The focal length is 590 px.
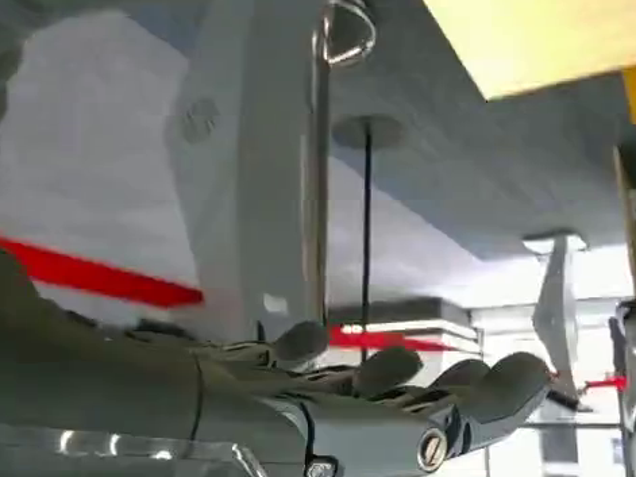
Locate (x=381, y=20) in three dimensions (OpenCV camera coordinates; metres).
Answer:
(0.178, -0.599, 1.594)

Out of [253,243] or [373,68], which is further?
[373,68]

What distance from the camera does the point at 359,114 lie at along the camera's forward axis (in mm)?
2092

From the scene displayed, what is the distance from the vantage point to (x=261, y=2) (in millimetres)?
1145

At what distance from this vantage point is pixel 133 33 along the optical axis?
1.681 metres

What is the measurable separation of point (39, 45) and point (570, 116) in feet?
5.728

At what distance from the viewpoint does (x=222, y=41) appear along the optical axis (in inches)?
44.80

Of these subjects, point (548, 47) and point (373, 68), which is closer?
point (548, 47)

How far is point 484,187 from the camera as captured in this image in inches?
106.65

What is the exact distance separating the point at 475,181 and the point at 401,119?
27.28 inches

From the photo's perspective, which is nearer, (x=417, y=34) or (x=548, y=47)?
(x=548, y=47)

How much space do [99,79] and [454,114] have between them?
3.915ft

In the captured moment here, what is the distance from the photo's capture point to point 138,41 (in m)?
1.716

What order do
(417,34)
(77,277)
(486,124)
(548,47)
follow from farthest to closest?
1. (486,124)
2. (417,34)
3. (77,277)
4. (548,47)

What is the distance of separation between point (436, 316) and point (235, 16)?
14.140ft

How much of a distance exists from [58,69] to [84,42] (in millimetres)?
197

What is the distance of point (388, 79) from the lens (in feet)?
6.125

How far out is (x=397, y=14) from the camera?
1.566 meters

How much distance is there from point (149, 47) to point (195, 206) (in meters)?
0.887

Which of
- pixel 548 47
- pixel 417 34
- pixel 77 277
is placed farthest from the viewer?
pixel 417 34

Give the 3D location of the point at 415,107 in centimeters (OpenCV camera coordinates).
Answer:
(34.7, -46.2, 203.3)

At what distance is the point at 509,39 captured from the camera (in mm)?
457

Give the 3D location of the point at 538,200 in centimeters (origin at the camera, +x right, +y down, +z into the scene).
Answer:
(110.7, -19.0, 283.5)
